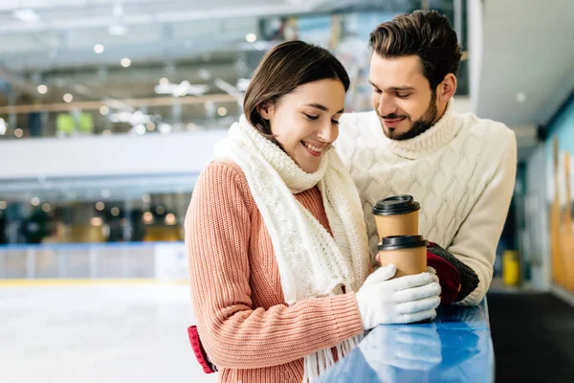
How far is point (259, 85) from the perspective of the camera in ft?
5.21

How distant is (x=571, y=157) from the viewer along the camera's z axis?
11055 millimetres

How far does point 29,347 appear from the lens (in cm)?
749

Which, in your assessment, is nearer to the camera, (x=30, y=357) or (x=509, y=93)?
(x=30, y=357)

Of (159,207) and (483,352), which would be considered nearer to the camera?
(483,352)

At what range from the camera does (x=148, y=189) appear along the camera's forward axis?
1703 cm

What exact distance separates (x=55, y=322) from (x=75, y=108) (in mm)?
10214

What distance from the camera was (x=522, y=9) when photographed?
5.89 meters

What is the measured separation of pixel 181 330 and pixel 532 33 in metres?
5.50

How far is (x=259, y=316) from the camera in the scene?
1.39 m

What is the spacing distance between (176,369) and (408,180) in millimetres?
4515

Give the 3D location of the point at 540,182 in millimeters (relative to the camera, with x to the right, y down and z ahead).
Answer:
(5968, -214, 14859)

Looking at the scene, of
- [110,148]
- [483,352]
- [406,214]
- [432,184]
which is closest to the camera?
[483,352]

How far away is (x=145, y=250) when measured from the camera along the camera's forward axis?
53.8 feet

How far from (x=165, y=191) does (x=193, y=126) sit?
1.90 m

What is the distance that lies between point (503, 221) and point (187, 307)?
945 cm

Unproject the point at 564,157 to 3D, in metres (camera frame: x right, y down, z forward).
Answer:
(5.15, -0.63, 11.72)

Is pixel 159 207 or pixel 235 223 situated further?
pixel 159 207

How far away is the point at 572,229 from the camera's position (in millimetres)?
10828

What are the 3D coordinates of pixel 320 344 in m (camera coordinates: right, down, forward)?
(0.07, 0.33, 1.39)

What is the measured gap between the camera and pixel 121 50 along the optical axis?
18.4 metres

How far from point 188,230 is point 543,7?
5.41 m

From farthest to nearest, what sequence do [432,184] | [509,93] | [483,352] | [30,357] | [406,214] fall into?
[509,93] → [30,357] → [432,184] → [406,214] → [483,352]
